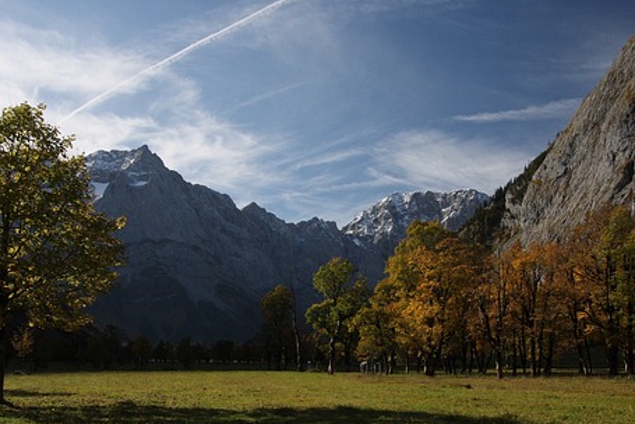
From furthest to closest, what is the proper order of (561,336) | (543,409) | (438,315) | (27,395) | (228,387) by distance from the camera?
(561,336)
(438,315)
(228,387)
(27,395)
(543,409)

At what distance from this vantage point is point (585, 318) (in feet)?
218

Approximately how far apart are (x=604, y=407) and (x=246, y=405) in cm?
2024

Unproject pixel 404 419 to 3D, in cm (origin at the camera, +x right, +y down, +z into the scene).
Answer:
(425, 1021, 2697)

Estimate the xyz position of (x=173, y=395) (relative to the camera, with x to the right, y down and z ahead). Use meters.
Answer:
(-10.67, 13.64, 40.32)

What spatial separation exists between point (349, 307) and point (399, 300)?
968 centimetres

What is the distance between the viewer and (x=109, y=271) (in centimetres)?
3437

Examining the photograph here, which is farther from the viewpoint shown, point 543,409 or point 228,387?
point 228,387

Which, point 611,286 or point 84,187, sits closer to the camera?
point 84,187

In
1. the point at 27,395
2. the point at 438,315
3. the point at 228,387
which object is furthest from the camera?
the point at 438,315

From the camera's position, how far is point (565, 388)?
4414 cm

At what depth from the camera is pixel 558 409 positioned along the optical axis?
1159 inches

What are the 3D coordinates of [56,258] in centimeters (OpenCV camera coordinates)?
(-1559, 281, 3262)

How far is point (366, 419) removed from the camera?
1079 inches

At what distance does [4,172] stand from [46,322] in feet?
31.0

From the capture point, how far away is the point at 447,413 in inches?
1138

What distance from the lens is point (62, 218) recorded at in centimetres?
3312

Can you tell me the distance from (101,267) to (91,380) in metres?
36.0

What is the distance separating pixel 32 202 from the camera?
32528mm

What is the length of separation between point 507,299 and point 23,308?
55.4 meters

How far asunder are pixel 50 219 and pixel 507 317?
181 feet

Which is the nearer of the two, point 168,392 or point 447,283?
point 168,392

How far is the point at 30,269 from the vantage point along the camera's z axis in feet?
104
